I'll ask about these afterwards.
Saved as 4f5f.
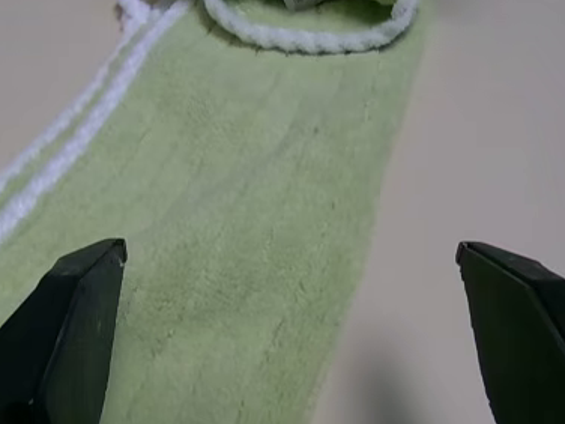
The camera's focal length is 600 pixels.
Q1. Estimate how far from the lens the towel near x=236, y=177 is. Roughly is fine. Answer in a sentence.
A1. The towel near x=236, y=177 sits about 19 cm away.

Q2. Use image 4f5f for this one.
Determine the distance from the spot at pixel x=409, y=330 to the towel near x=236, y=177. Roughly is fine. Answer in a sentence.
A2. It comes to 7 cm.

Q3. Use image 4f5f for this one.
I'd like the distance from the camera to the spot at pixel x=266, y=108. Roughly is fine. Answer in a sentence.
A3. That's 22 cm.

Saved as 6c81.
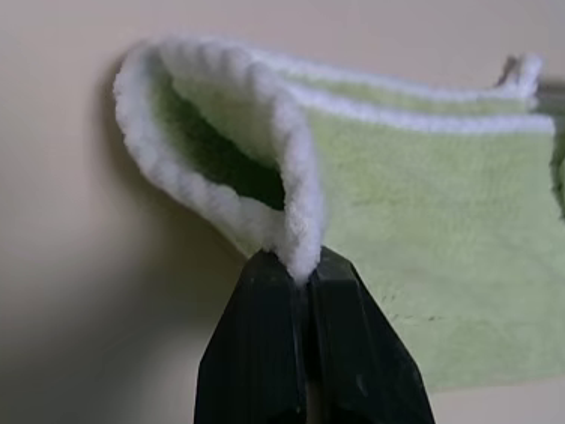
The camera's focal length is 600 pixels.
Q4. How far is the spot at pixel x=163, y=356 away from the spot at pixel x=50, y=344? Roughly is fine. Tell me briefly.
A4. Close to 3 cm.

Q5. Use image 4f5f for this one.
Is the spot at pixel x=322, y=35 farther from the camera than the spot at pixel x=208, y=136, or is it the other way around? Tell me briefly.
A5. The spot at pixel x=322, y=35, by depth.

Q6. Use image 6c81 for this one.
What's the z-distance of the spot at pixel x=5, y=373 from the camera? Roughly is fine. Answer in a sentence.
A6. Its depth is about 12 cm.

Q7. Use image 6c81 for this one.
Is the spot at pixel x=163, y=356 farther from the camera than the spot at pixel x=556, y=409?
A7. nope

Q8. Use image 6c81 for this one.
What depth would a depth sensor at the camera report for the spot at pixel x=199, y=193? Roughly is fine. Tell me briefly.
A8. Estimated at 13 cm.

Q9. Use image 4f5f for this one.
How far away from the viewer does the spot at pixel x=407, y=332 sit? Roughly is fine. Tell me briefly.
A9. Somewhere near 17 cm.

